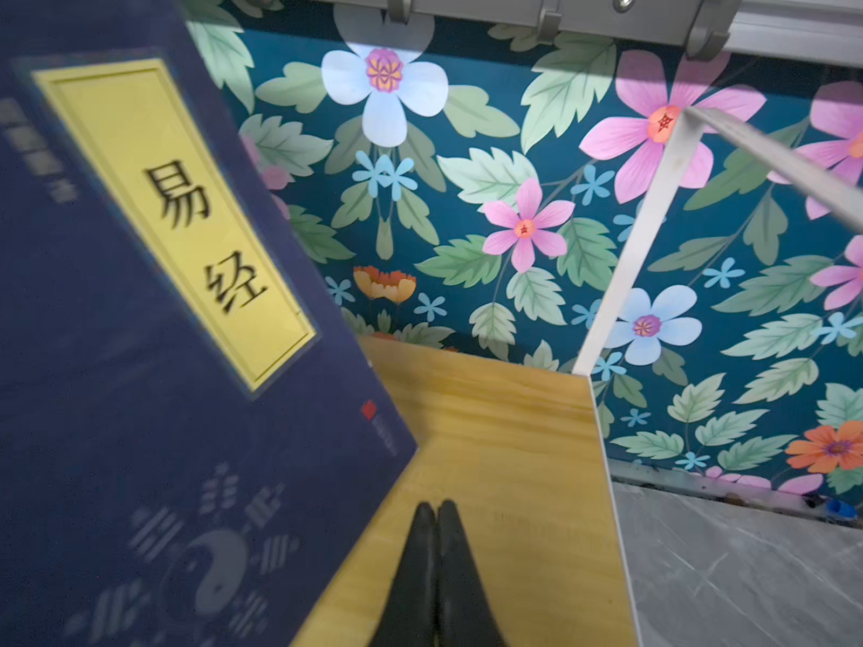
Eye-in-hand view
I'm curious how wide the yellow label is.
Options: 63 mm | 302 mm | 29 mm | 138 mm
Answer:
29 mm
